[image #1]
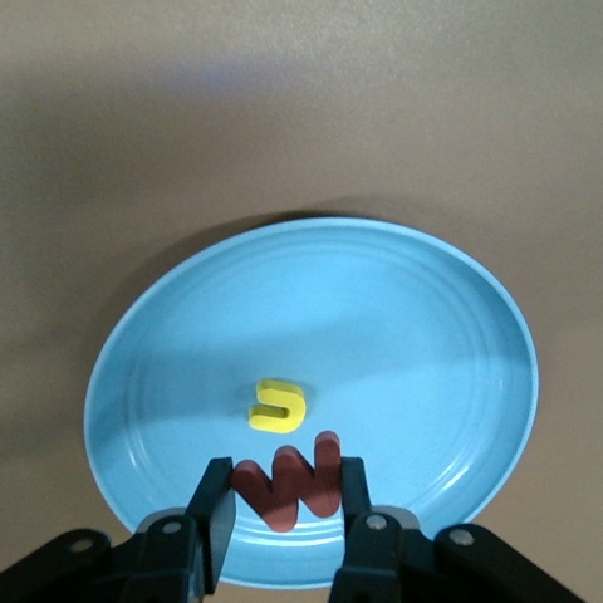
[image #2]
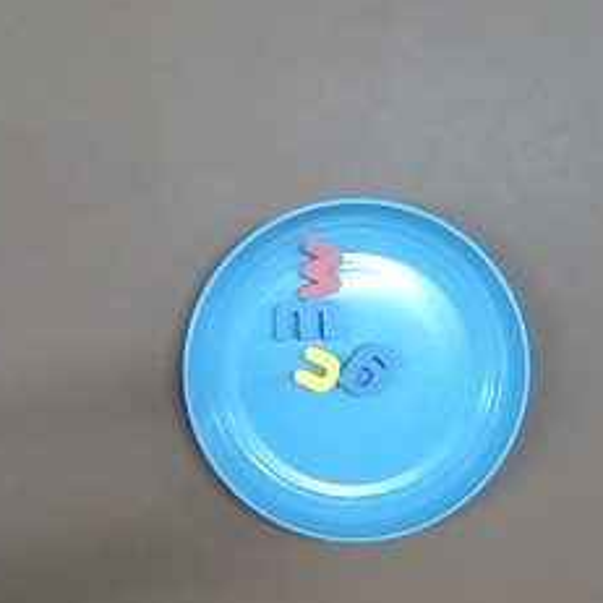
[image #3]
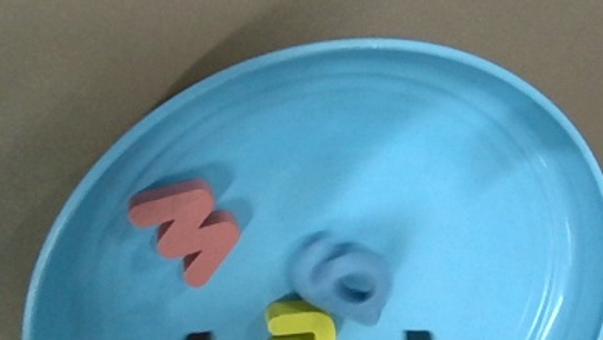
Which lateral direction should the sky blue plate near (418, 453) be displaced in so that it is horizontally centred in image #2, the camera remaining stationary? left
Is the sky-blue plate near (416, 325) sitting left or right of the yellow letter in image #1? right
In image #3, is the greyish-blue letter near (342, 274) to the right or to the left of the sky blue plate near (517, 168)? left
